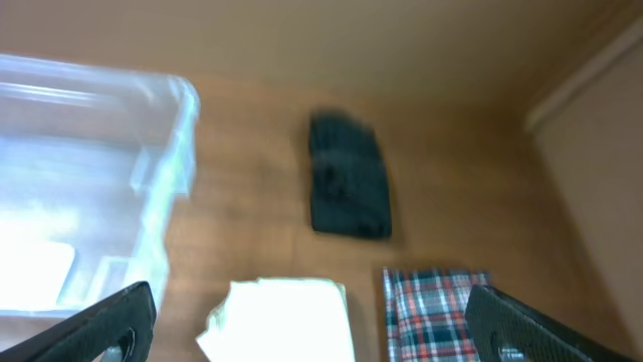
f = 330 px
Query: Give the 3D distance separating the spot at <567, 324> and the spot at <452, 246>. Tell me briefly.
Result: Just about 18.4 cm.
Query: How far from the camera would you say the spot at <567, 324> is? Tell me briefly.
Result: Approximately 45.7 cm.
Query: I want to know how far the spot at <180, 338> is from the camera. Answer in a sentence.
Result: That's 36.5 cm.
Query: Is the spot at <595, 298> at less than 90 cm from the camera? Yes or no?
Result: yes
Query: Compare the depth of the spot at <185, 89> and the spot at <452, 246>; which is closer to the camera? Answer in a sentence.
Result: That would be the spot at <185, 89>.
